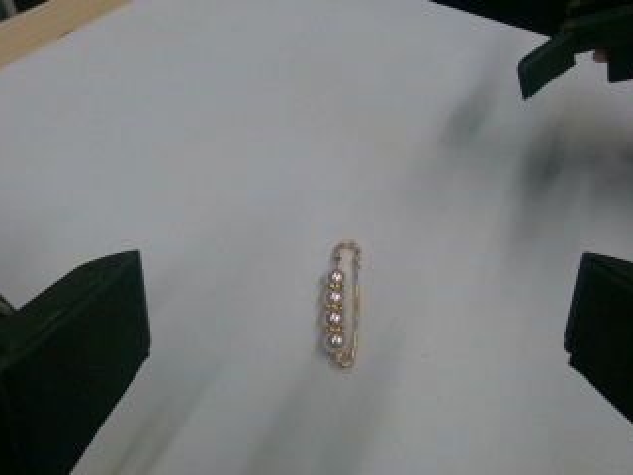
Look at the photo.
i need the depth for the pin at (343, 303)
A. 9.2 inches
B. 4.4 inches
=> A
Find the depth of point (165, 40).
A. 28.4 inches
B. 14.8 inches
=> B
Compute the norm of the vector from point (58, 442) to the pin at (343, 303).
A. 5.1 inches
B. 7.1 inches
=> B
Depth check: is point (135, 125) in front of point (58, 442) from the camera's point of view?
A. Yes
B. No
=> B
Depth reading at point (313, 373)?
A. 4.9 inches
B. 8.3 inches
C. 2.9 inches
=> B
